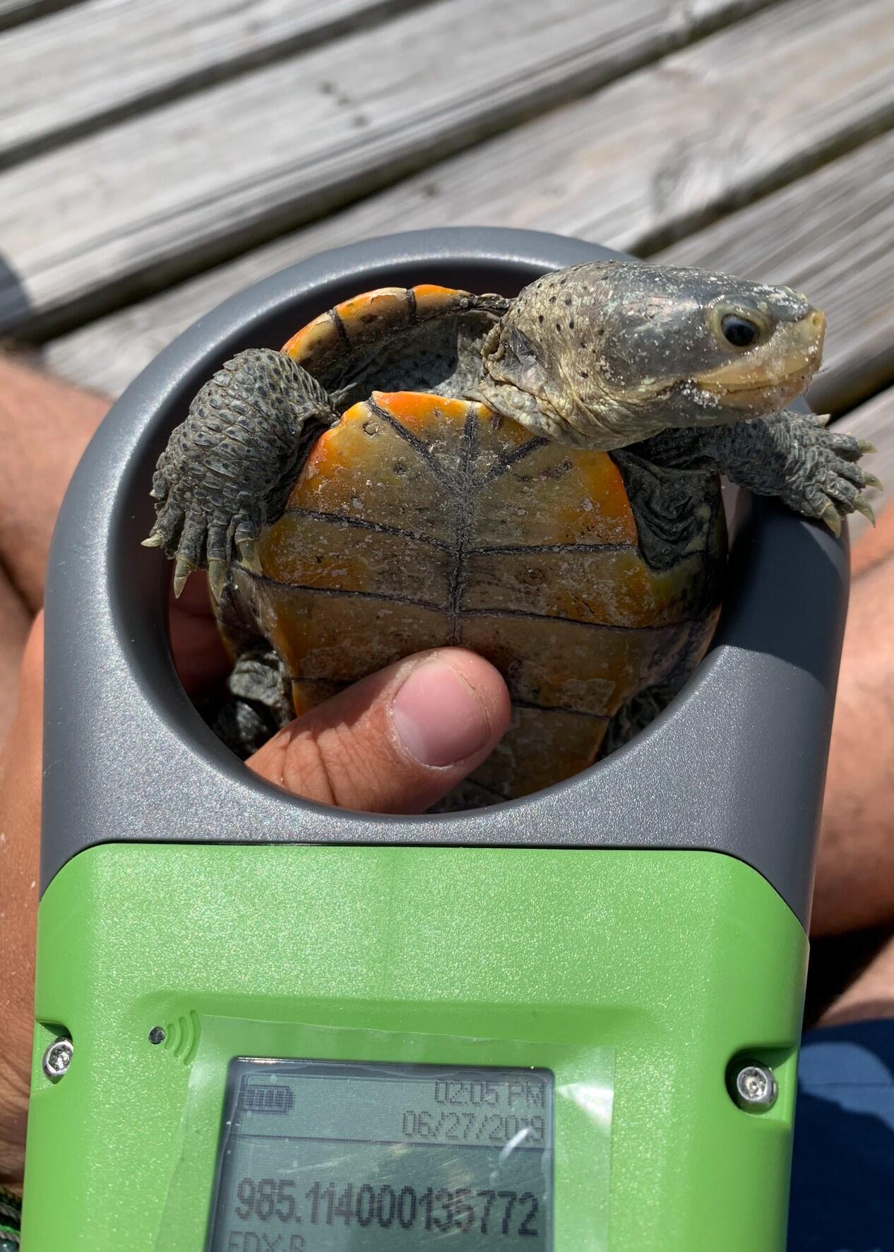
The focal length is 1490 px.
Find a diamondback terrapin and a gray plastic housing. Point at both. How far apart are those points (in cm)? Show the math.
Diamondback terrapin: at (496, 492), depth ~ 23.0 cm
Gray plastic housing: at (623, 798), depth ~ 21.1 cm
Gap in the image plane ~ 4.8 cm
Depth gap = 23.0 - 21.1 = 1.9 cm
Straight-line distance = sqrt(gap in the image plane**2 + depth gap**2) = sqrt(4.8**2 + 1.9**2) = 5.2 cm
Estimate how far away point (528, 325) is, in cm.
23.7
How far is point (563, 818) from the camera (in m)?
0.210
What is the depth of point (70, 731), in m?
0.224
